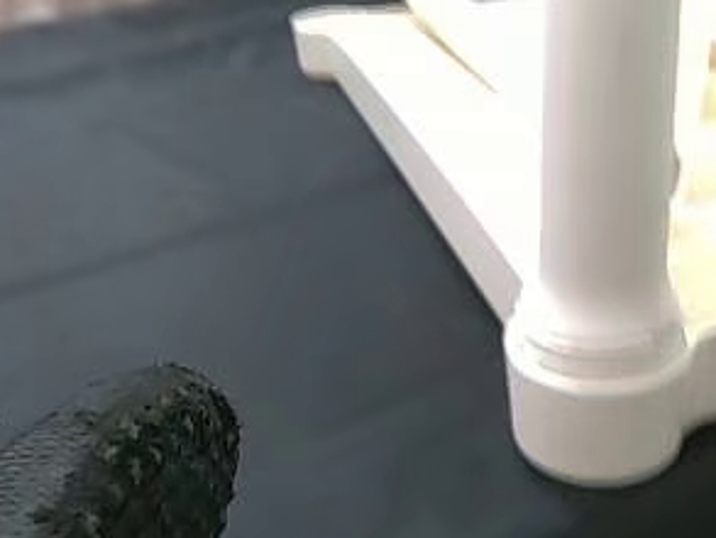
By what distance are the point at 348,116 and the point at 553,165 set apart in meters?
0.34

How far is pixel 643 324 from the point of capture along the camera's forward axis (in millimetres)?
260

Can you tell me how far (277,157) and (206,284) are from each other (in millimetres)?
143

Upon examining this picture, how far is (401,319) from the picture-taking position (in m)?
0.37

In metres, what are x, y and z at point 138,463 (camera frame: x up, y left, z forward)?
(-0.015, 0.017, 0.081)

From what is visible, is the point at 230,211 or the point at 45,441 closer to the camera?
the point at 45,441

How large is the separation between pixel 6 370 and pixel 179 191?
162 mm

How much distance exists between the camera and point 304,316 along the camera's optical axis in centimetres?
38.3

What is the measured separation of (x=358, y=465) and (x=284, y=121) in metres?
0.33

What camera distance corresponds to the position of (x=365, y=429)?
31.3 centimetres

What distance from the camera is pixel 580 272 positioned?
263 mm

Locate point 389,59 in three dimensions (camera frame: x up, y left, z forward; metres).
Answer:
(0.122, -0.019, 0.586)

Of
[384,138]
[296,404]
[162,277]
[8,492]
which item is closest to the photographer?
[8,492]

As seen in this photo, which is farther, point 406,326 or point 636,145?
point 406,326

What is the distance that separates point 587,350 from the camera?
0.865ft

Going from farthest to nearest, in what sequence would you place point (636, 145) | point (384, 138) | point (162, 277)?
point (384, 138)
point (162, 277)
point (636, 145)

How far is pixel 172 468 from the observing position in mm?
86

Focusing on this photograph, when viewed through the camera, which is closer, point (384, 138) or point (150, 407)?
point (150, 407)

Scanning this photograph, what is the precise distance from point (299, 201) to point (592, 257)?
242mm

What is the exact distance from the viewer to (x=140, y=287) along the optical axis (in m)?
0.42

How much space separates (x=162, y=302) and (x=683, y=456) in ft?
0.71

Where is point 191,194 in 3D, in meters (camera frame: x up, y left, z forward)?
(0.037, 0.081, 0.504)

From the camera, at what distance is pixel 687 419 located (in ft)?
0.93
